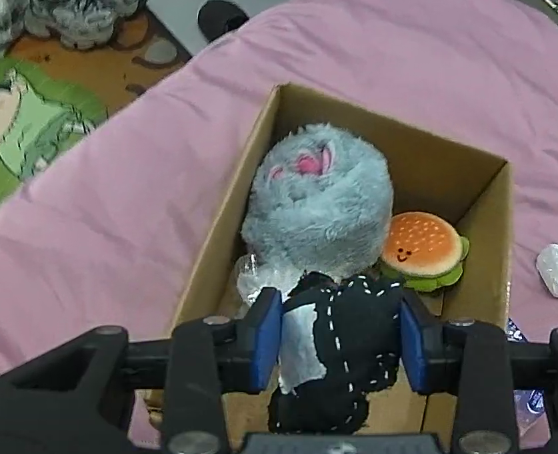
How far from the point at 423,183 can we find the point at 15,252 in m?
0.268

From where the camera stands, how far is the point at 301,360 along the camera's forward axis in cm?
13.2

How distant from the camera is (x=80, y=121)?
88.8cm

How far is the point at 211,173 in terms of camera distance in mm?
340

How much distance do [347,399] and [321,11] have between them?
1.334 feet

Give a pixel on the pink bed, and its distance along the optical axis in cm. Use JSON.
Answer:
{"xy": [78, 244], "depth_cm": 30.2}

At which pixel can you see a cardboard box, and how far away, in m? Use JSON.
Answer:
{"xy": [492, 217], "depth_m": 0.268}

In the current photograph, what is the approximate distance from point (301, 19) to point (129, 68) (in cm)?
64.9

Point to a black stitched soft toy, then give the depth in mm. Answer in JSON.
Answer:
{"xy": [345, 324], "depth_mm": 132}

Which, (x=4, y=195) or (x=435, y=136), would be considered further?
(x=4, y=195)

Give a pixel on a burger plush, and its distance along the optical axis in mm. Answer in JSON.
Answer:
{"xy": [422, 247], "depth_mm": 290}

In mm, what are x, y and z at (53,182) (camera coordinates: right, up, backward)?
(-161, 28, -326)

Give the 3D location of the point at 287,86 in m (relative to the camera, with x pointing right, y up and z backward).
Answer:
(0.004, 0.080, -0.276)

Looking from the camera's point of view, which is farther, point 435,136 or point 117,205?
point 117,205

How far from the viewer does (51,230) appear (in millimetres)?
303

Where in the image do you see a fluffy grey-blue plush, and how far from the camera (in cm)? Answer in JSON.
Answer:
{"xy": [318, 203], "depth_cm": 26.2}

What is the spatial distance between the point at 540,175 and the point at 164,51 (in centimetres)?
85.5

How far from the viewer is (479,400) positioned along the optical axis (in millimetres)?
71

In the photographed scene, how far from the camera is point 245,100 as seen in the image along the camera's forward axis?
377 millimetres

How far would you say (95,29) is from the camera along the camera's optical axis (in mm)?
948

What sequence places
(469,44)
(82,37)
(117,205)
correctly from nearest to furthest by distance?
(117,205) < (469,44) < (82,37)

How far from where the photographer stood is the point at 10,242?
0.294 metres
